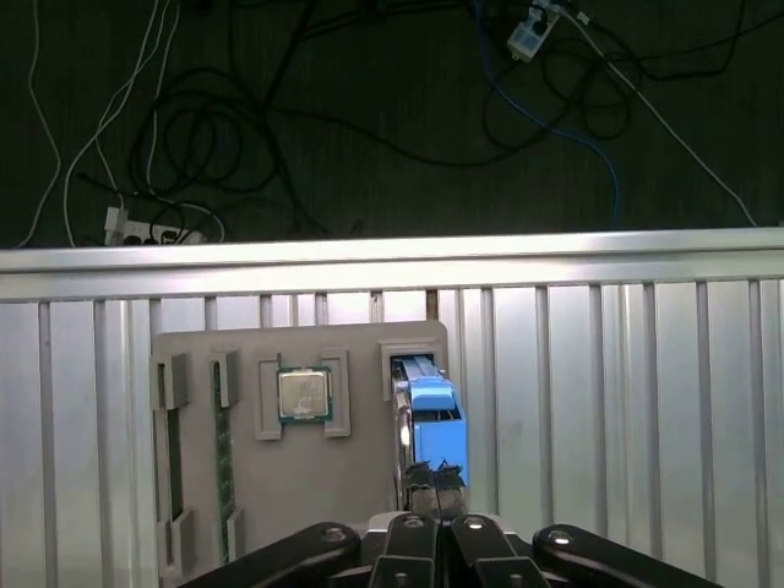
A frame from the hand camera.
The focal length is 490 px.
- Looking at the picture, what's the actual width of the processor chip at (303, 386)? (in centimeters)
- About 3.4 centimeters
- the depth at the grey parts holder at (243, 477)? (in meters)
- About 0.334 meters
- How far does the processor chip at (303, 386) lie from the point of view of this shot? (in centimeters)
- About 32.3 centimeters
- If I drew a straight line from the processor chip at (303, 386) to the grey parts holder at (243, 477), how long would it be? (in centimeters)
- About 7.9 centimeters
